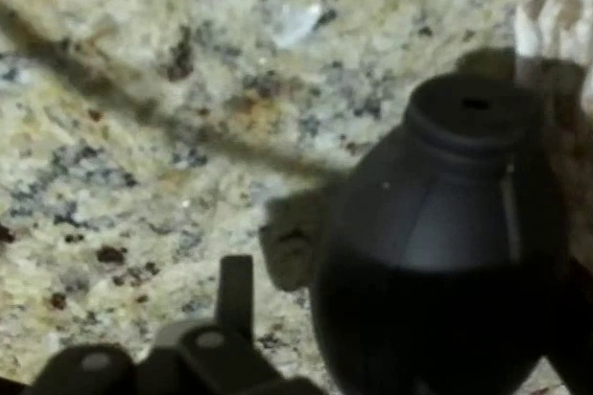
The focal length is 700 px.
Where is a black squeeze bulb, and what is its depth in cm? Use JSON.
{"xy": [436, 282], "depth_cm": 13.3}
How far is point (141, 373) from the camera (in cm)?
12.0
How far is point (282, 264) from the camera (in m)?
0.182
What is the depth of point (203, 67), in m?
0.145
